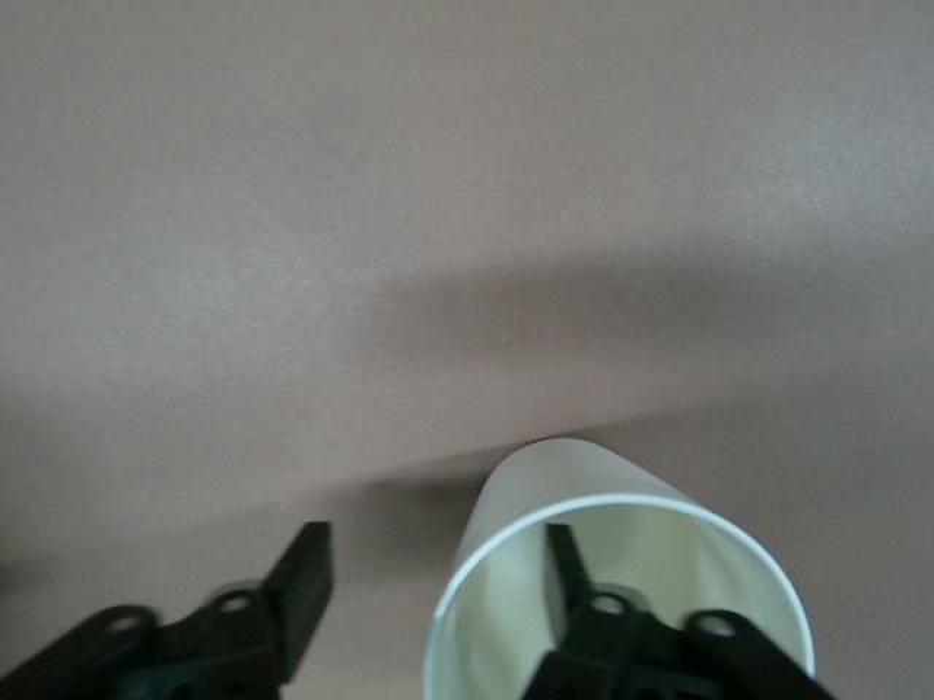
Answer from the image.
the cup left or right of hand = right
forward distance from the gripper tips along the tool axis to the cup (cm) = 2.4
